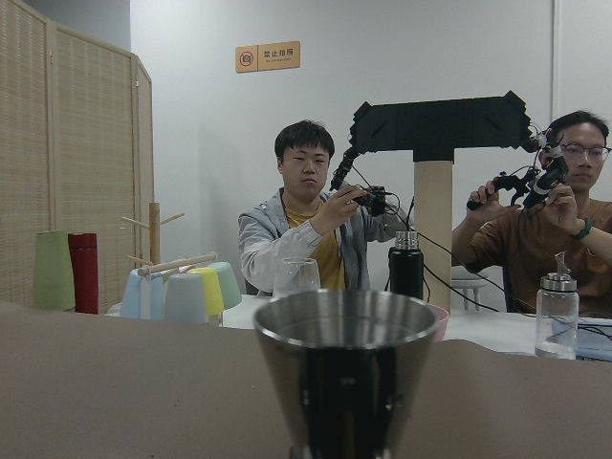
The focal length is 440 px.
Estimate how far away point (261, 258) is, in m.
1.30
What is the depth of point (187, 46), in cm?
272.9
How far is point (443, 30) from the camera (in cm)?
233.1
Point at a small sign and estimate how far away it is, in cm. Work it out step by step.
Pixel: (271, 56)
Edge pixels: (235, 60), (299, 53)
Apparent size = √((299 - 235)² + (60 - 53)²) = 64 px
Physical size ≈ 39.2 cm
Depth = focal length · physical size / apparent size = 440 · 39.2 / 64 = 269.5 cm
